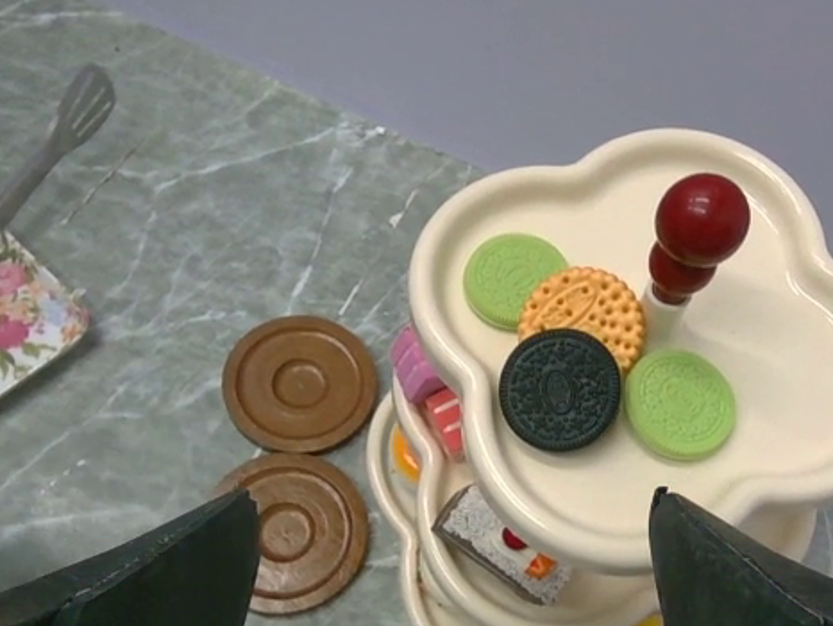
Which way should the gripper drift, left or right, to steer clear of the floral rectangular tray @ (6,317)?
Right
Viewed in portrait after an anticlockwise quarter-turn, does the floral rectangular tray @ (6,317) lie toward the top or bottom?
Bottom
